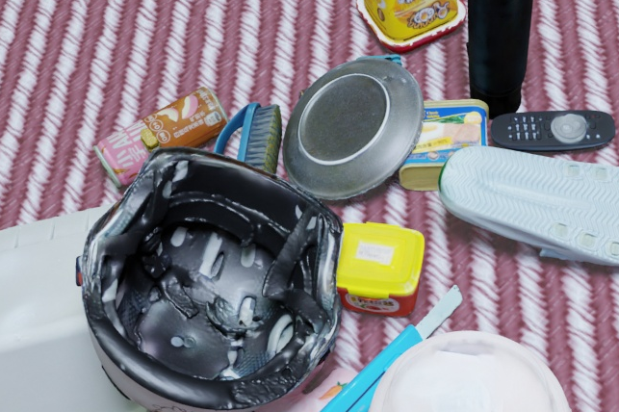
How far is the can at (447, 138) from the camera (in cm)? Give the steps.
Edges: (434, 100), (434, 191)
True span: about 9.9 cm
Apparent span = 191 - 100 = 91 px
Focal length: about 880 px
Distance from the camera = focal length * true span / apparent span = 880 * 9.9 / 91 = 95.7 cm
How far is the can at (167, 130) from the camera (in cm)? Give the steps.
Edges: (104, 168), (221, 103)
True span: about 15.2 cm
Apparent span = sqrt((221 - 104)^2 + (168 - 103)^2) = 134 px
Distance from the camera = focal length * true span / apparent span = 880 * 15.2 / 134 = 99.8 cm
